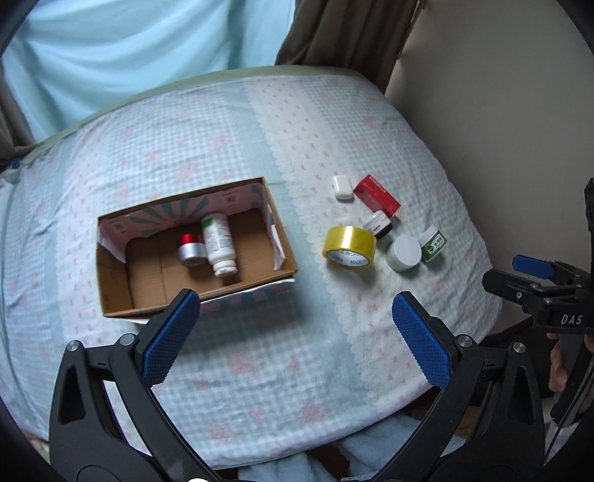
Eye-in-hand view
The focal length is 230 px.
<question>From the spot at (183,228), how far is the spot at (267,83) (cm)?</question>
<answer>51.4</answer>
<question>Distance of the spot at (105,220) from the lens (cm)?</question>
<answer>29.3</answer>
<question>Judging by depth only, is the spot at (183,228) nearer to the viewer than the spot at (387,190)?</question>
<answer>yep</answer>
<question>Using depth, how far is the spot at (105,220) from the spot at (241,146) (cm)?</question>
<answer>34.1</answer>
<question>what depth is the spot at (128,278) at
(Unit: cm)</question>
<answer>34.0</answer>
<question>closest to cam between the spot at (267,83) and the spot at (456,284)?</question>
<answer>spot at (456,284)</answer>
<question>Camera distance of the spot at (241,146) (cm)?</question>
<answer>50.2</answer>
